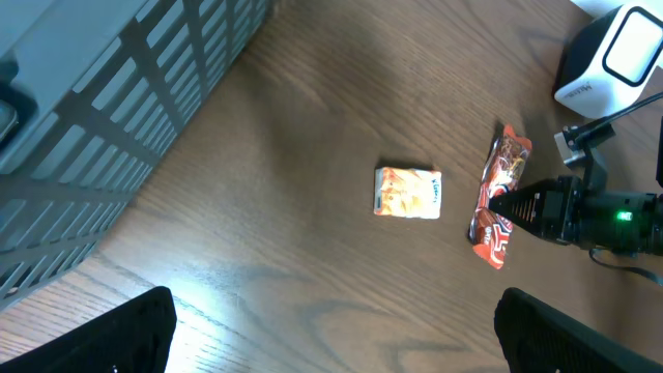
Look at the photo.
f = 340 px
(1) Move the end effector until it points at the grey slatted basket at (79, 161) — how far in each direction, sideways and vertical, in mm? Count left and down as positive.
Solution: (+130, -9)
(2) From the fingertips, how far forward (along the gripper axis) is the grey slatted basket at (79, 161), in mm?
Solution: 88
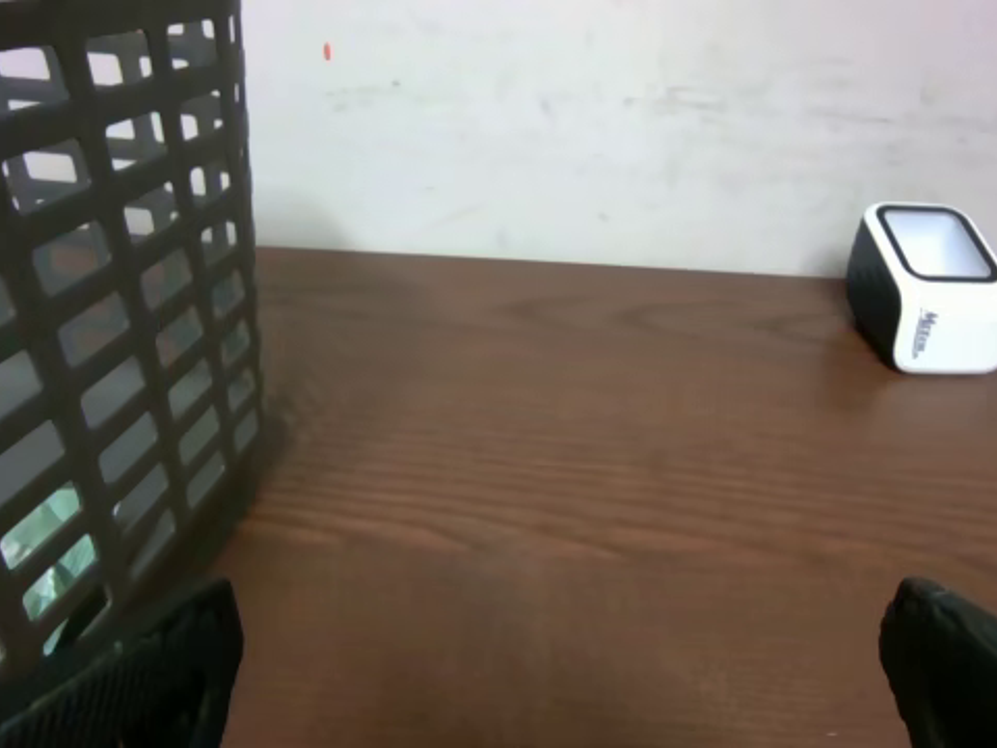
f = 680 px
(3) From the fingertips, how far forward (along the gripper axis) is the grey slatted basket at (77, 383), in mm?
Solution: 103
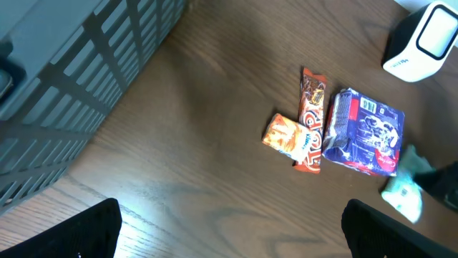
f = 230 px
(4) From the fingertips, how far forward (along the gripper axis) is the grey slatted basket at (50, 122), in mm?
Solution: 85
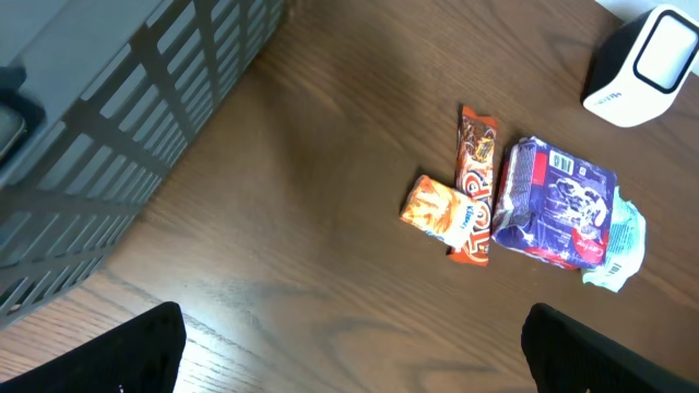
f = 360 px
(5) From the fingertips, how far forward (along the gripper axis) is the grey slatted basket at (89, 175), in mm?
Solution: 92
